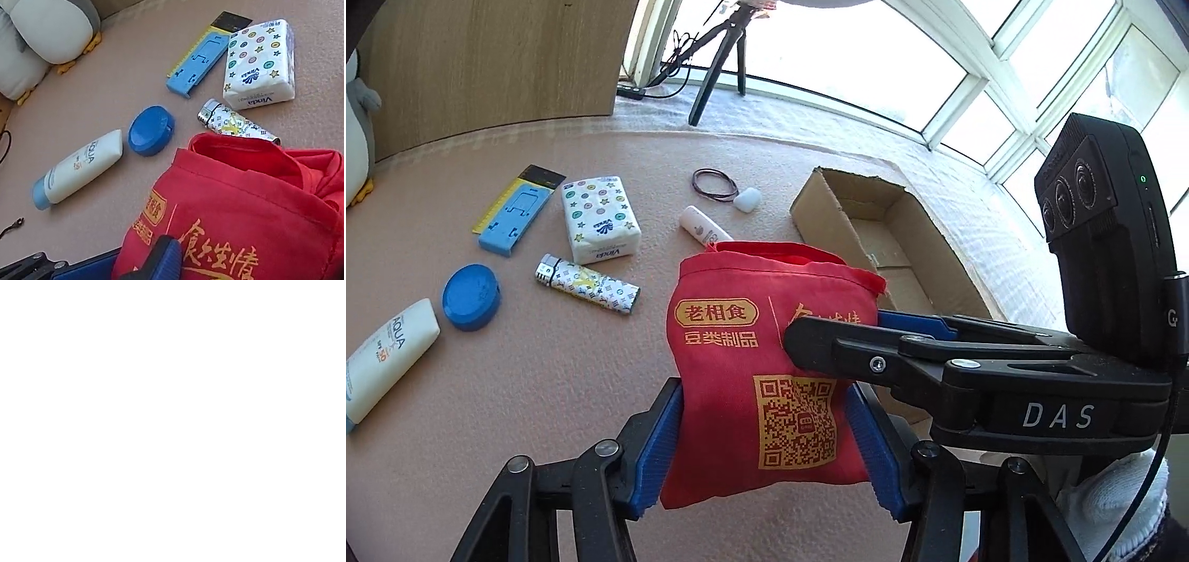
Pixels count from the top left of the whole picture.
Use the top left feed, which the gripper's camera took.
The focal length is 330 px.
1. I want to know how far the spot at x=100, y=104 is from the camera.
42.0 centimeters
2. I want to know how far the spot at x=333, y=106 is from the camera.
22.0 centimeters
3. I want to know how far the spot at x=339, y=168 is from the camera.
11.3 centimeters
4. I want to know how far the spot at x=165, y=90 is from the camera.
34.9 centimeters
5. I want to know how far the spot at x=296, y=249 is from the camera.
9.6 centimeters
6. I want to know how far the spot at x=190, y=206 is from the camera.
12.2 centimeters
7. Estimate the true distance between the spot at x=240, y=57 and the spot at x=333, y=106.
8.6 centimeters
